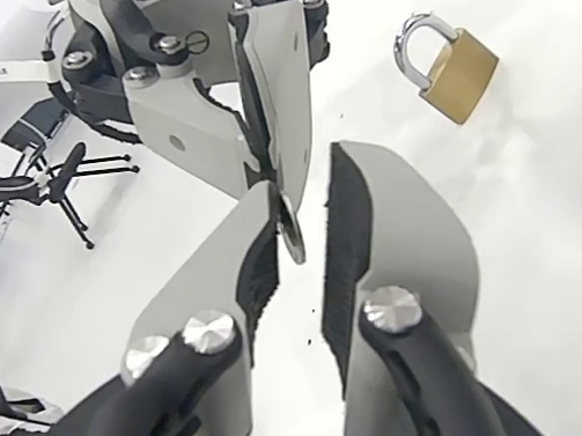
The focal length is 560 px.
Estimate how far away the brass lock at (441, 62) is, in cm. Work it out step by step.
True size ≈ 4.2 cm
Edge pixels: (419, 95), (465, 30)
Size in pixels = √((465 − 419)² + (95 − 30)²) = 80 px
Distance from the camera = focal length × true size ÷ size in pixels = 560 × 4.2 ÷ 80 = 29.4 cm
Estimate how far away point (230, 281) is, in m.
0.10
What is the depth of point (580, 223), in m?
0.22
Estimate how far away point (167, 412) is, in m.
0.07
